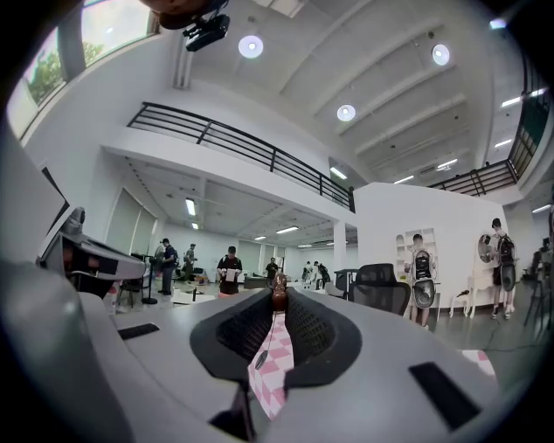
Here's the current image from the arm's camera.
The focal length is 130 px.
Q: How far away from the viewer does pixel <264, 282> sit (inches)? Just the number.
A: 214
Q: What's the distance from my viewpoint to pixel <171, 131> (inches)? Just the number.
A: 76
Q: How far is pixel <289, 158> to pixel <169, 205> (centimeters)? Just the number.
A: 448
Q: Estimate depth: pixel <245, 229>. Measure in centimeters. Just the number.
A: 590
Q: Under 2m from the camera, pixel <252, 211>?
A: No.
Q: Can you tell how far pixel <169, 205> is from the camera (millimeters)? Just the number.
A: 4067
